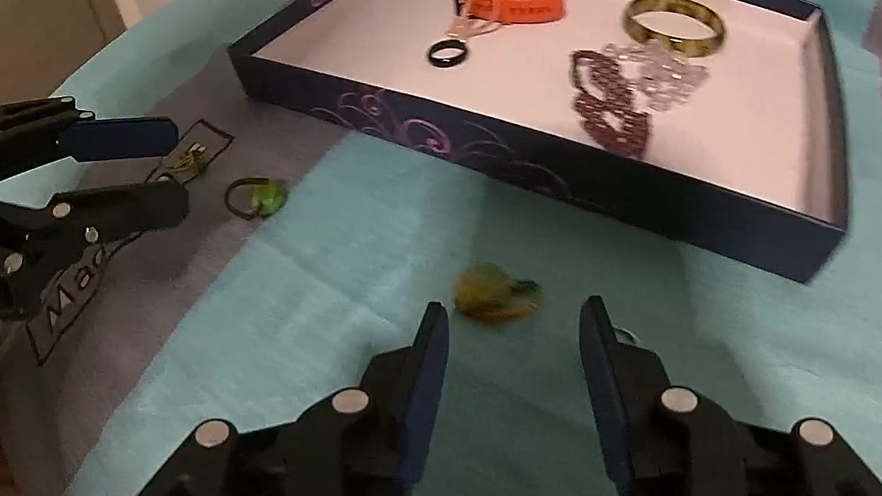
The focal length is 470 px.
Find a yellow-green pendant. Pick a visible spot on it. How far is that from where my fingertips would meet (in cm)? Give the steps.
Where the fingertips would meet: pixel (515, 328), depth ≈ 12.9 cm
Yellow-green pendant: pixel (494, 295), depth ≈ 13.9 cm
Forward = object depth - fingertip depth = 13.9 - 12.9 = 1.0 cm
Right of the fingertips ≈ -0.6 cm
Down from the fingertips ≈ -0.8 cm
Distance = sqrt(forward^2 + right^2 + down^2) = sqrt(1.0^2 + (-0.6)^2 + (-0.8)^2) = 1.4 cm
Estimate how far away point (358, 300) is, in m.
0.148
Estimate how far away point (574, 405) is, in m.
0.122
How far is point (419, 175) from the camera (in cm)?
18.4
